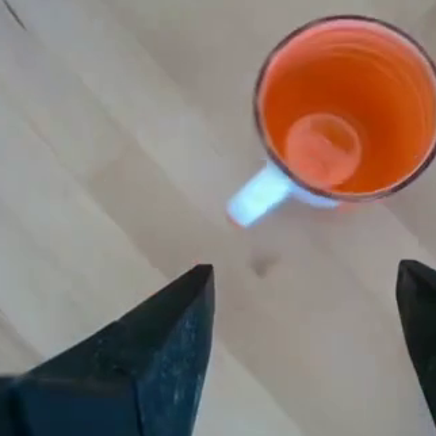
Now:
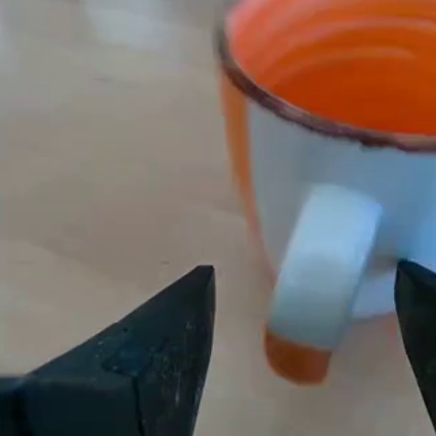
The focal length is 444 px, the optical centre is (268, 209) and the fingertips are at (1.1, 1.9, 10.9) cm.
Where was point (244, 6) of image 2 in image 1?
[302, 35]
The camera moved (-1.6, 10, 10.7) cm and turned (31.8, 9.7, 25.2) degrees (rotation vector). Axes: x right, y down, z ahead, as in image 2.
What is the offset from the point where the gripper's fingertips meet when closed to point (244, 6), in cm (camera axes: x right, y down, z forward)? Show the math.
Match in image 1: (302, 35)
Lens distortion: small
Corrected for the turn = (302, 35) rotated by (-31.8, -9.7, -25.2) degrees = (207, 302)
Disparity in y = 302 − 6 = 296 px
Pixels from centre = 302 − 209 = 93 px
Depth = (focal length × move down − pixels from centre × move ahead) / disparity = (444 × 10 − 93 × 10.7) / 296 = (4440 − 995.1) / 296 = 3444.9 / 296 = 11.6 cm
Right of the camera = (x − centre x) × depth / focal length = (244 − 268) × 11.6 / 444 = -0.6 cm
Down from the camera = (y − centre y) × depth / focal length = (6 − 209) × 11.6 / 444 = -5.3 cm
From the fingertips = (right, down, depth) − fingertips = (-0.6, -5.3, 11.6) − (1.1, 1.9, 10.9) = (-1.7, -7.2, 0.7) cm
Between the fingers? no
